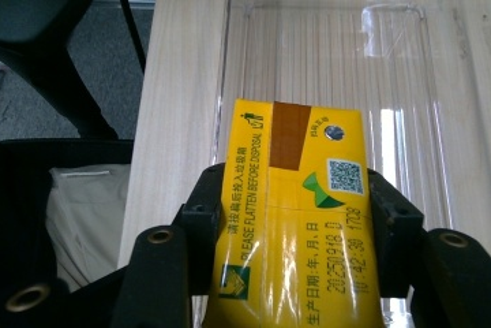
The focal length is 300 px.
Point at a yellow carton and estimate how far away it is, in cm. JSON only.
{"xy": [296, 280], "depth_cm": 7.1}
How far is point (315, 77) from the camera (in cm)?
24.0
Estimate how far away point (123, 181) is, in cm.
32.2
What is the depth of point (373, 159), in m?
0.218
